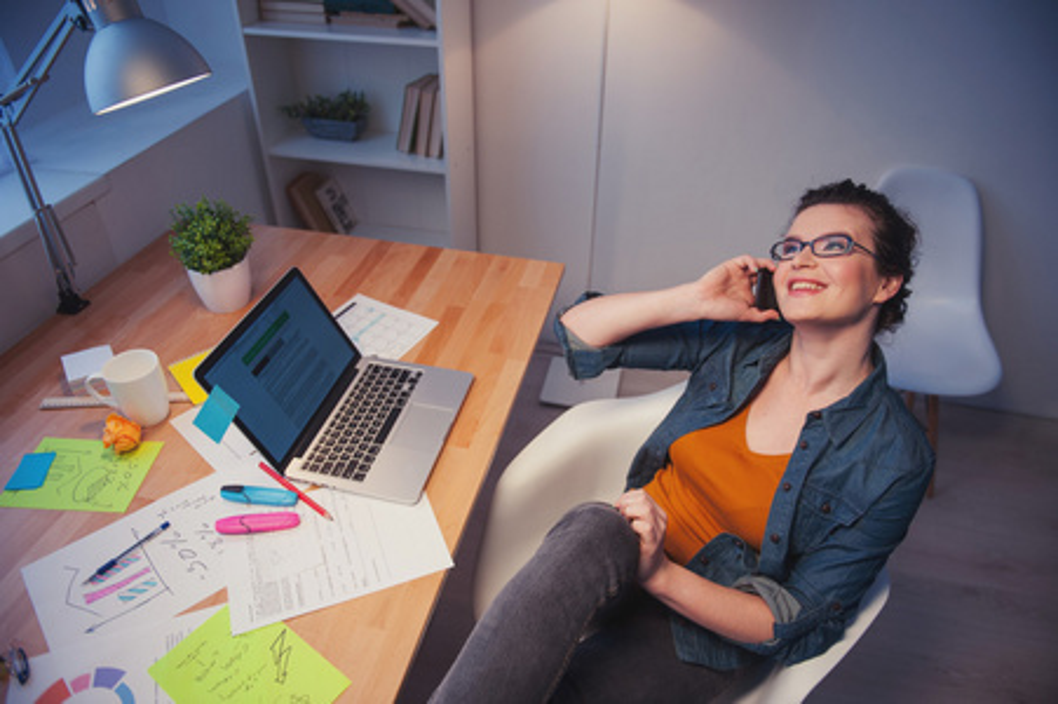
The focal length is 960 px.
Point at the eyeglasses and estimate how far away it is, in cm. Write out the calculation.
Pixel: (817, 247)
Edge pixels: (772, 249), (876, 254)
Apparent span = sqrt((876 - 772)**2 + (254 - 249)**2) = 104 px
Physical span ~ 11.6 cm
Distance from the camera = focal length * physical span / apparent span = 960 * 11.6 / 104 = 107.1 cm
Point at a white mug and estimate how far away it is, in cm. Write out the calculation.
Pixel: (134, 386)
Edge pixels: (104, 364), (167, 411)
Apparent span = sqrt((167 - 104)**2 + (411 - 364)**2) = 79 px
Physical span ~ 9.7 cm
Distance from the camera = focal length * physical span / apparent span = 960 * 9.7 / 79 = 117.9 cm
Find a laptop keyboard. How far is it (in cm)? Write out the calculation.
Pixel: (362, 423)
Edge pixels: (324, 472), (404, 369)
Apparent span = sqrt((404 - 324)**2 + (472 - 369)**2) = 130 px
Physical span ~ 16.1 cm
Distance from the camera = focal length * physical span / apparent span = 960 * 16.1 / 130 = 118.9 cm
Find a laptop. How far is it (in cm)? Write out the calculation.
Pixel: (331, 397)
Edge pixels: (226, 336), (435, 458)
Apparent span = sqrt((435 - 226)**2 + (458 - 336)**2) = 242 px
Physical span ~ 29.2 cm
Distance from the camera = focal length * physical span / apparent span = 960 * 29.2 / 242 = 115.8 cm
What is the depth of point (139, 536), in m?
1.052
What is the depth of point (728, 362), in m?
1.208
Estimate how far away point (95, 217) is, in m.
1.491
